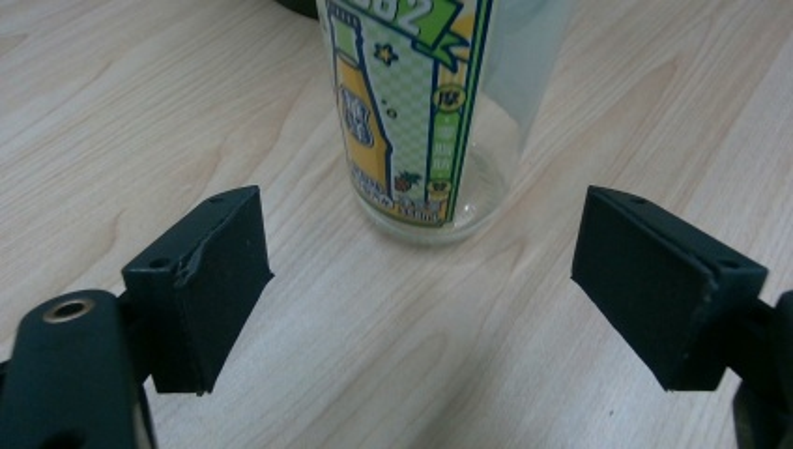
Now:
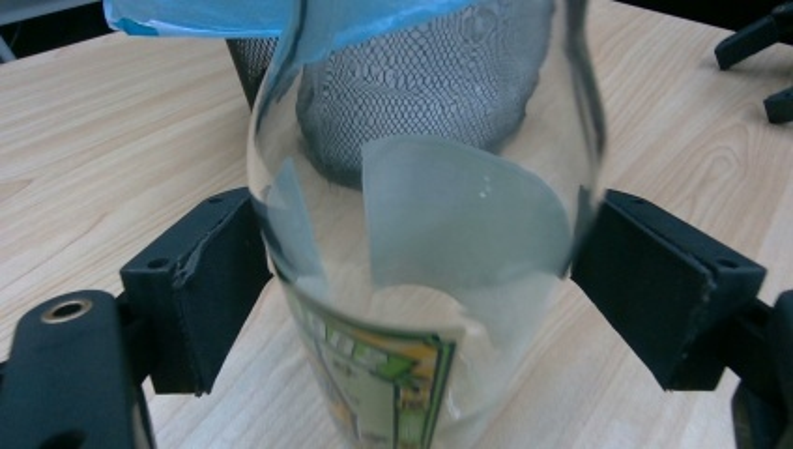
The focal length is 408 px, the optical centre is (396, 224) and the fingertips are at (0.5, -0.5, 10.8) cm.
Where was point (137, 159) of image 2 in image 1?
[132, 11]
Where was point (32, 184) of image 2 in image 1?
[29, 38]
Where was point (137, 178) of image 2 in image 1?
[136, 28]
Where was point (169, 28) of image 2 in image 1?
out of view
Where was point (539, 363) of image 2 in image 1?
[552, 164]
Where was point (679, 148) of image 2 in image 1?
out of view
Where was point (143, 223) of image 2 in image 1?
[151, 67]
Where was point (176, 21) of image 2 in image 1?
out of view
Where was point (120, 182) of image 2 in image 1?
[119, 31]
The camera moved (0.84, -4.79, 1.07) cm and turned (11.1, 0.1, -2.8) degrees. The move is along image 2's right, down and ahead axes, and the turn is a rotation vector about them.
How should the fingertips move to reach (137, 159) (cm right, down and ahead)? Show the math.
Match in image 1: (132, 11)
Lens distortion: small
With the camera's turn undone = (132, 11) rotated by (-11.1, -0.1, 2.8) degrees = (160, 92)
Shift in y = 92 - 159 = -67 px
Pixels from centre = 92 - 224 = -132 px
Depth = (focal length * move down - pixels from centre * move ahead) / shift = (408 * (-4.79) - (-132) * 1.07) / (-67) = (-1954.32 - (-141.24)) / (-67) = -1813.08 / (-67) = 27.1 cm
Right of the camera: about -17.5 cm
Down from the camera: about -4.4 cm
Offset = (right, down, depth) - fingertips = (-17.5, -4.4, 27.1) - (0.5, -0.5, 10.8) = (-18.0, -3.9, 16.3) cm
Between the fingers? no
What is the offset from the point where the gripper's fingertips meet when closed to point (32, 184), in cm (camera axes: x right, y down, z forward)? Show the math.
Match in image 1: (29, 38)
Lens distortion: small
With the camera's turn undone = (29, 38) rotated by (-11.1, -0.1, 2.8) degrees = (60, 110)
Shift in y = 110 - 184 = -74 px
Pixels from centre = 110 - 224 = -114 px
Depth = (focal length * move down - pixels from centre * move ahead) / shift = (408 * (-4.79) - (-114) * 1.07) / (-74) = (-1954.32 - (-121.98)) / (-74) = -1832.34 / (-74) = 24.8 cm
Right of the camera: about -22.4 cm
Down from the camera: about -2.5 cm
Offset = (right, down, depth) - fingertips = (-22.4, -2.5, 24.8) - (0.5, -0.5, 10.8) = (-22.9, -2.0, 14.0) cm
Between the fingers? no
